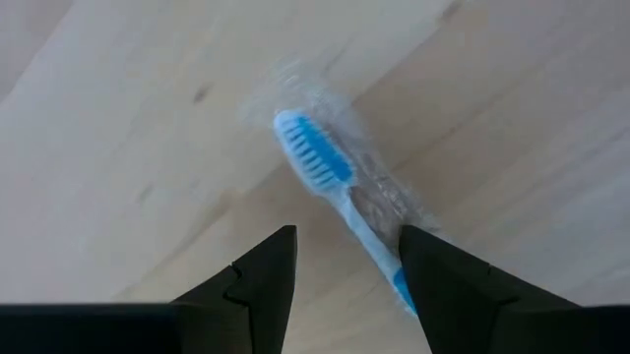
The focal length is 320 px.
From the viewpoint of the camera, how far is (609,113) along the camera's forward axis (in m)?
0.091

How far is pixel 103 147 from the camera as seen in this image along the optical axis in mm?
119

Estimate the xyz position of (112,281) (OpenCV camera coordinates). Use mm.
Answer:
(-85, 42, 130)

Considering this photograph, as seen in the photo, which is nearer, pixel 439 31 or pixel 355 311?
pixel 439 31

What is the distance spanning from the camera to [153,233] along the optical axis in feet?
0.403

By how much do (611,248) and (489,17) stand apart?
0.080 meters

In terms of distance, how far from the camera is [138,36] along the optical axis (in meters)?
0.108

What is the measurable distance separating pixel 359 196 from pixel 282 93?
43 mm

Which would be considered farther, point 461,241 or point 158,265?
point 158,265

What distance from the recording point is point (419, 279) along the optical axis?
89mm

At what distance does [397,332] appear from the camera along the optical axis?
0.114 metres

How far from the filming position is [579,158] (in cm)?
9.4

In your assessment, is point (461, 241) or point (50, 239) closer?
point (461, 241)

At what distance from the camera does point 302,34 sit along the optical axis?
0.100 meters

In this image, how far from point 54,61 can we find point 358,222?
0.125 metres

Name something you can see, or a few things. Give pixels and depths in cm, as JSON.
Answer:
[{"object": "blue toothbrush", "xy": [339, 201], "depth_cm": 10.8}]

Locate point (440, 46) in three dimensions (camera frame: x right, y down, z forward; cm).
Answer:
(3.7, -4.0, 9.5)

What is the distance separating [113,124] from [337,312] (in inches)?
4.23
